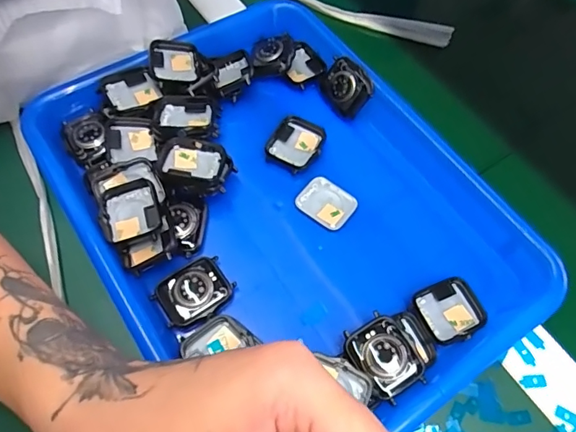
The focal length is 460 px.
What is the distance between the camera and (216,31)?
1.305 feet

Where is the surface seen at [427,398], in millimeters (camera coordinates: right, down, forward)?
(79, 104, 260)

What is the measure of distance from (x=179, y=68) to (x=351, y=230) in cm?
18.8

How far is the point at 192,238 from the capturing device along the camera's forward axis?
1.047 feet

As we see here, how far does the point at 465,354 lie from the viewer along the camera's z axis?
27.5cm

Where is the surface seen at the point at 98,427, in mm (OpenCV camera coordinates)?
(-62, 70, 153)

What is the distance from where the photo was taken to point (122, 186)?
31.8 cm

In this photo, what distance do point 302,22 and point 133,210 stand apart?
0.728 ft

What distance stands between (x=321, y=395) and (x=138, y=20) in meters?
0.337

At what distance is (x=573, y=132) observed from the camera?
970 millimetres

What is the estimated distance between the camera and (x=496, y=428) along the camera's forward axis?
0.909ft

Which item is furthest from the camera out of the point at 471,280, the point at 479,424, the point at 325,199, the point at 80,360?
the point at 325,199

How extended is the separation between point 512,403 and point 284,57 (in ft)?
0.990

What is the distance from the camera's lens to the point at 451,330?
0.296m

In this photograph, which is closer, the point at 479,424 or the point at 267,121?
the point at 479,424

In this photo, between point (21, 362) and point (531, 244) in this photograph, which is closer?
point (21, 362)

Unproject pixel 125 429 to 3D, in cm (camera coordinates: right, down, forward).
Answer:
(-5.1, 6.8, 14.7)

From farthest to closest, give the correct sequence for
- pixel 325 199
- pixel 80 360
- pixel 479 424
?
1. pixel 325 199
2. pixel 479 424
3. pixel 80 360

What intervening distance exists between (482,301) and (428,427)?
0.289ft

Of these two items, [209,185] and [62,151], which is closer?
[209,185]

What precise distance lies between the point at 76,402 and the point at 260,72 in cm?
29.5

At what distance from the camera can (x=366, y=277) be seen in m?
0.322

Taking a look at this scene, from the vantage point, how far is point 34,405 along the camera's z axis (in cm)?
16.4
